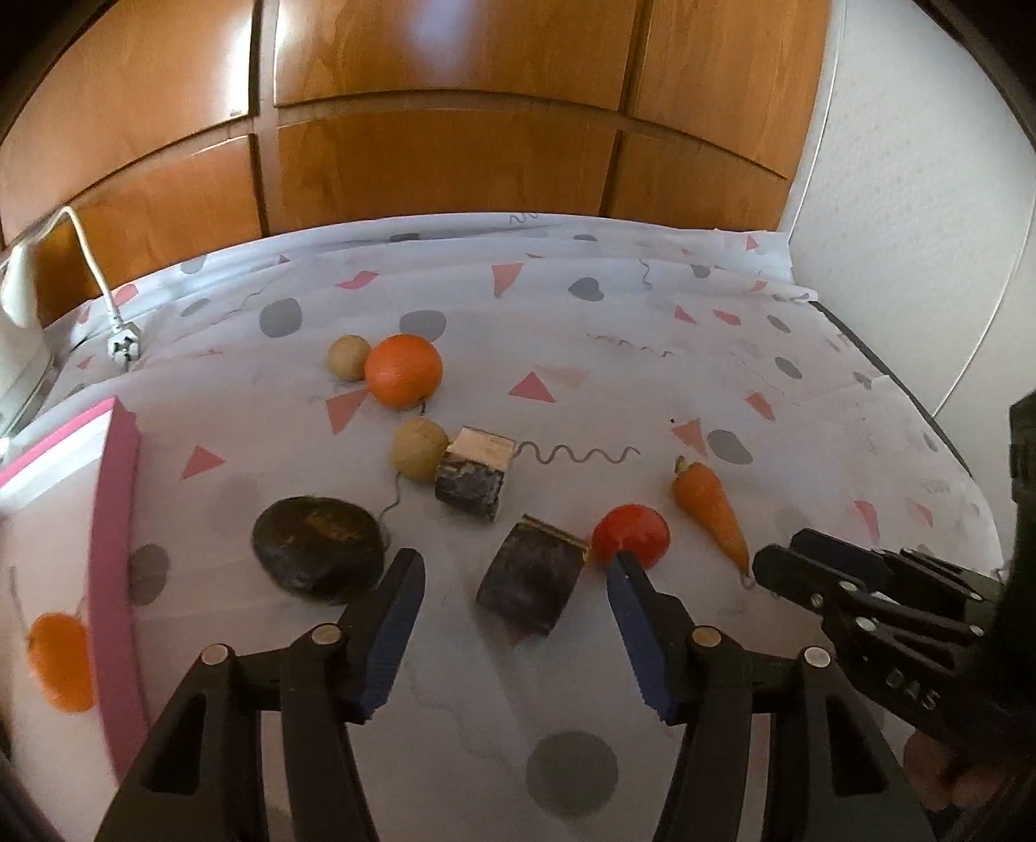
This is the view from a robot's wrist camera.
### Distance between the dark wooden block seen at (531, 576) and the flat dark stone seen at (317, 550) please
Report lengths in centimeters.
Approximately 7 cm.

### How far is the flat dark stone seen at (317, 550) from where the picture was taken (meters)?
Approximately 0.11 m.

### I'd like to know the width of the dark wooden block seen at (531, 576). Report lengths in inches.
Approximately 1 in.

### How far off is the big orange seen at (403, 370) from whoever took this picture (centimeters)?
Approximately 18 cm.

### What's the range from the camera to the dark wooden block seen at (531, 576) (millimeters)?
Approximately 114 mm.

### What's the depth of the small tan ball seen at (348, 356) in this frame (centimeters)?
Approximately 20 cm.

